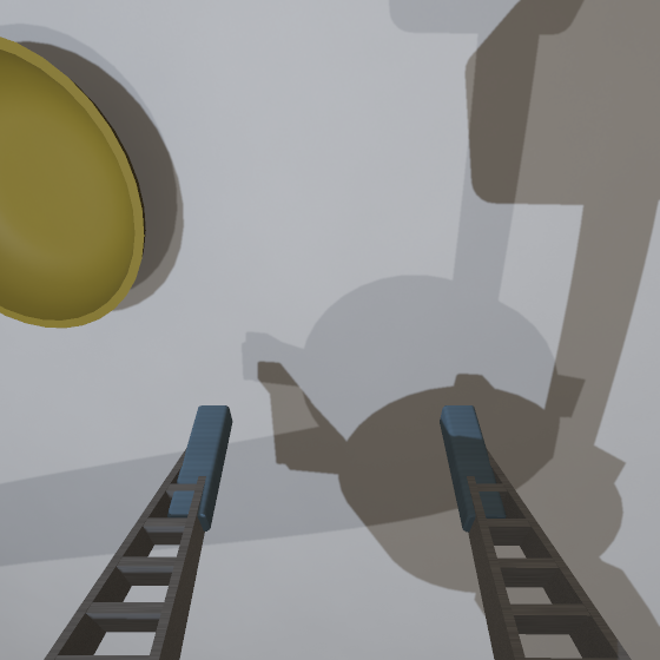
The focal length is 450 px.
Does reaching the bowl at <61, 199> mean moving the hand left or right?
left

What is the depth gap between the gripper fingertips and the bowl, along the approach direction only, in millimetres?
57 millimetres

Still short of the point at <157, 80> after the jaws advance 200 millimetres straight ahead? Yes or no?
no

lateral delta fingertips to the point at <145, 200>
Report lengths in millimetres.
65 millimetres left

